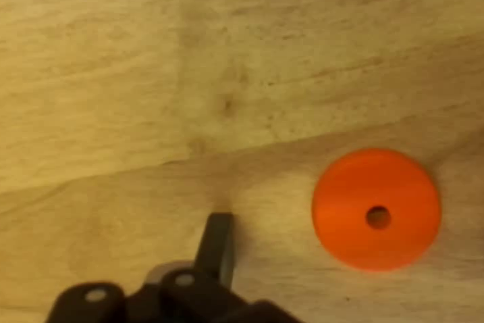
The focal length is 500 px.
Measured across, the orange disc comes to 3.6 cm.
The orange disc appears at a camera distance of 14.0 cm.
